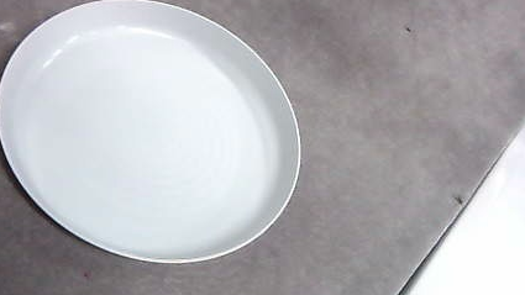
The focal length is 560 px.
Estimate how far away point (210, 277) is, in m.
0.336
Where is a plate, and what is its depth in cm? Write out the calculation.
Pixel: (147, 127)
Opposite edges: (9, 61), (288, 201)
Apparent size = sqrt((288 - 9)^2 + (201 - 61)^2) = 312 px
Actual size ≈ 18.8 cm
Distance = focal length * actual size / apparent size = 560 * 18.8 / 312 = 33.7 cm
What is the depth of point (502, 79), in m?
0.503
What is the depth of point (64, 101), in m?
0.344
